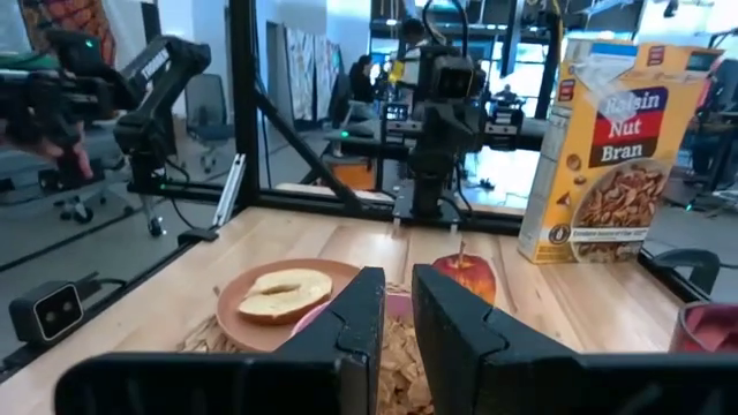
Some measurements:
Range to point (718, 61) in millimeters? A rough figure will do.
approximately 514 mm

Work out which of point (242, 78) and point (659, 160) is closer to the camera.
point (659, 160)

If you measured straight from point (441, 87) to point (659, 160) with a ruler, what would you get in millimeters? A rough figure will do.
approximately 371 mm

